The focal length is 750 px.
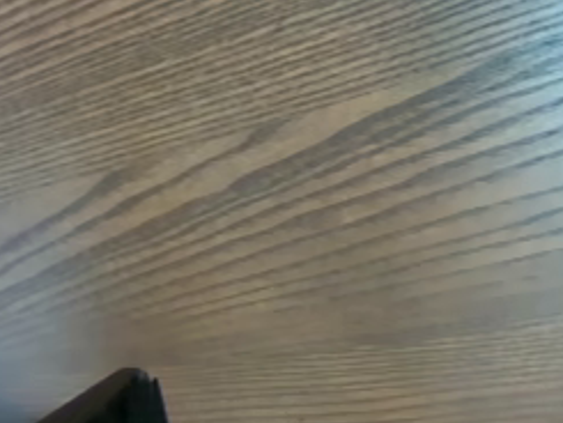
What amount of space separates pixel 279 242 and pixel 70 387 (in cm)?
23.9

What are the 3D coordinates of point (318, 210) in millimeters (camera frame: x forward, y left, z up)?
(262, -14, 1)

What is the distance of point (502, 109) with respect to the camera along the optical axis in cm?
19.8

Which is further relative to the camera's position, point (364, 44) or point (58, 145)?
point (58, 145)

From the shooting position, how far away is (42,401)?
0.51 meters

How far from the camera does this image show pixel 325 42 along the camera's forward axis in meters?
0.20

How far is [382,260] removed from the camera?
271mm

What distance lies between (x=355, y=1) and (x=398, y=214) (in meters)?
0.08

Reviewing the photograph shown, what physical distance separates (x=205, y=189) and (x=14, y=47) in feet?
0.25

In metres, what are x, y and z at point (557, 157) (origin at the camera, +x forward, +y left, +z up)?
(0.204, -0.079, 0.015)

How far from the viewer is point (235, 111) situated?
0.24 metres

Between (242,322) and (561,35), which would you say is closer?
(561,35)

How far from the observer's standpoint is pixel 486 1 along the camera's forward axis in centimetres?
17.4

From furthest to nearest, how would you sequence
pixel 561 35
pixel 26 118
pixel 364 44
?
pixel 26 118, pixel 364 44, pixel 561 35

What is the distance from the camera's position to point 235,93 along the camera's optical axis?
232 millimetres

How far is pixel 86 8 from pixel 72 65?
0.03 m

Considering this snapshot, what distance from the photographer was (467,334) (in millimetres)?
287

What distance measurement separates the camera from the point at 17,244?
0.36 metres

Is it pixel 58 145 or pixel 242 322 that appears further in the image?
pixel 242 322

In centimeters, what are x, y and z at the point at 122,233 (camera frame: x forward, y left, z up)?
(31.9, 6.2, -0.8)

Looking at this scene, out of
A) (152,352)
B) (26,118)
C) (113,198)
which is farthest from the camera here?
(152,352)

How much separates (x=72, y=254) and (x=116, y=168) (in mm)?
75

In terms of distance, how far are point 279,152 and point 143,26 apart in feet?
0.19
